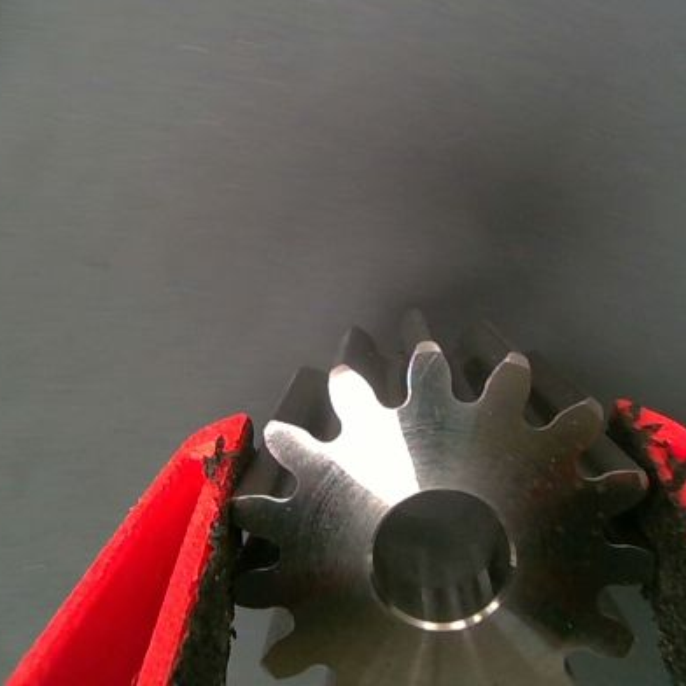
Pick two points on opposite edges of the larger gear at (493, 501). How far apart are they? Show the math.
Physical size ≈ 4.6 cm
Edges: (233, 501), (636, 501)
Apparent size = 636 - 233 = 403 px
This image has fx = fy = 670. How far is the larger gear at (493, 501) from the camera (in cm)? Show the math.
Distance = focal length · physical size / apparent size = 670 · 4.6 / 403 = 7.6 cm
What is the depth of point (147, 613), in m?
0.070
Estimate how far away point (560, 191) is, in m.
0.155
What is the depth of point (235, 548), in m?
0.078
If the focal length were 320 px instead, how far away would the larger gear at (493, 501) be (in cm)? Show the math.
Distance = focal length · physical size / apparent size = 320 · 4.6 / 403 = 3.7 cm
